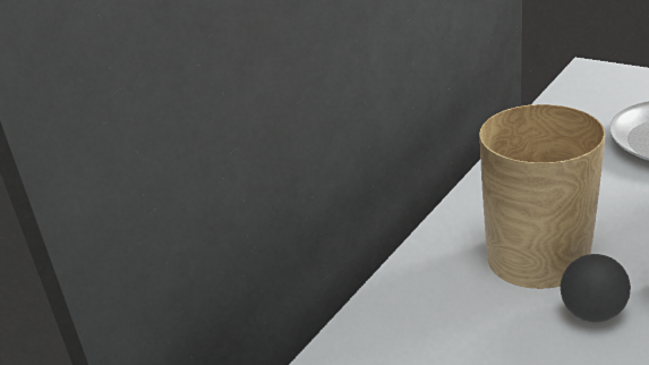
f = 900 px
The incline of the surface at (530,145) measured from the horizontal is 88 deg.
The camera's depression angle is 31 deg.
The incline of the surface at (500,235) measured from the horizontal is 87 deg.
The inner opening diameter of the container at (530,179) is 0.101 meters.
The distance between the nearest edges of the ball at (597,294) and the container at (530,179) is 0.016 meters.
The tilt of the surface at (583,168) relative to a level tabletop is 89 deg.
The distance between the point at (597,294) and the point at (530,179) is 0.106 meters.
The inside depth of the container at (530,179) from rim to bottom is 0.128 meters.
